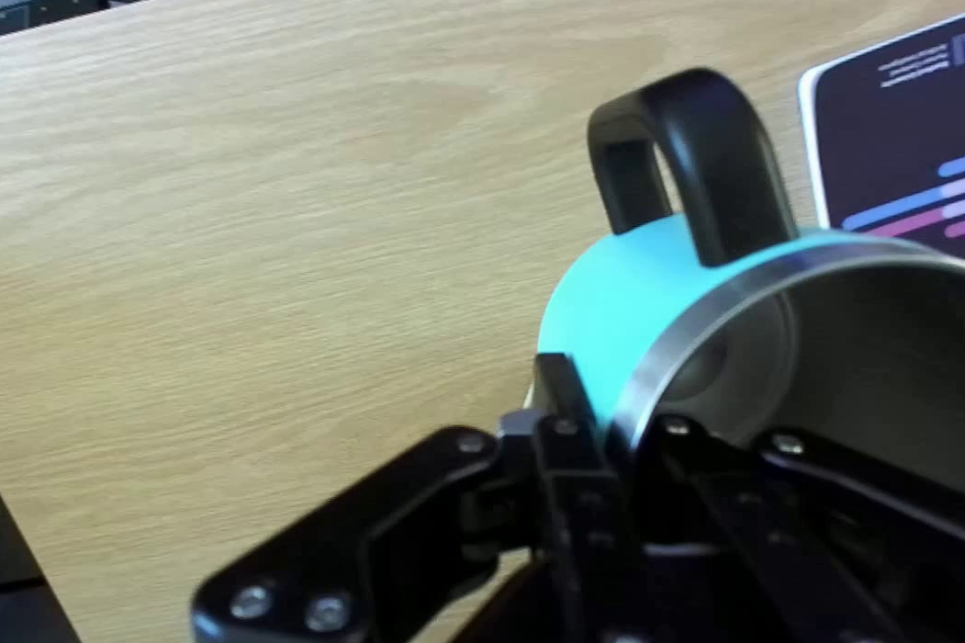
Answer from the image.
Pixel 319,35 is 0mm above the table.
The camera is 427mm above the table.
